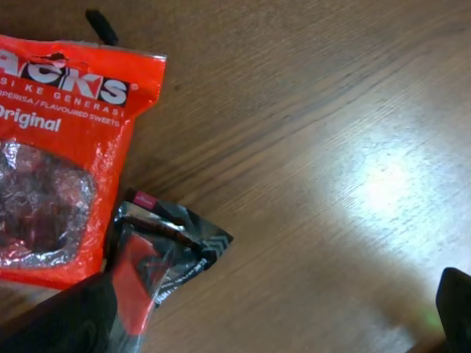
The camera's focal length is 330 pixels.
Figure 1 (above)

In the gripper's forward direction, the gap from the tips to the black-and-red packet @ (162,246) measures 4 inches.
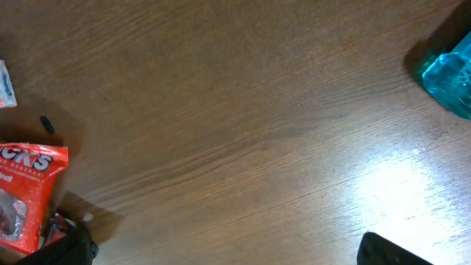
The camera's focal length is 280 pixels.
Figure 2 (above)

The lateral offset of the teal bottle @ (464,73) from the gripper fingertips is 9 inches to the right.
